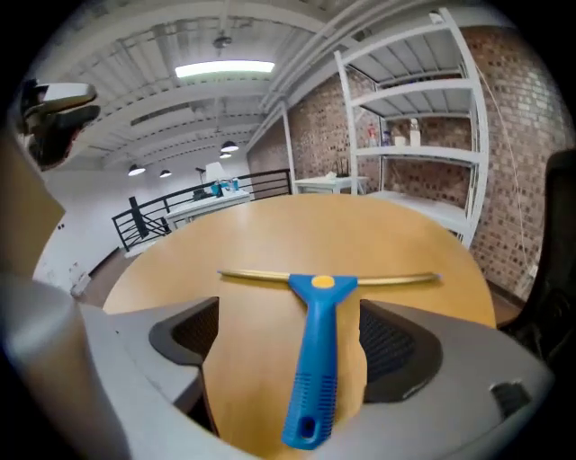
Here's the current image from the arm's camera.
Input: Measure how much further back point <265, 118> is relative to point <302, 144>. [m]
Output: 0.91 meters.
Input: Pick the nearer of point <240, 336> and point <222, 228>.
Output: Point <240, 336>.
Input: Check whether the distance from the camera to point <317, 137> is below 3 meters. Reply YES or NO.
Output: YES.
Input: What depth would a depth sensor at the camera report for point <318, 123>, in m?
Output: 2.09 meters.
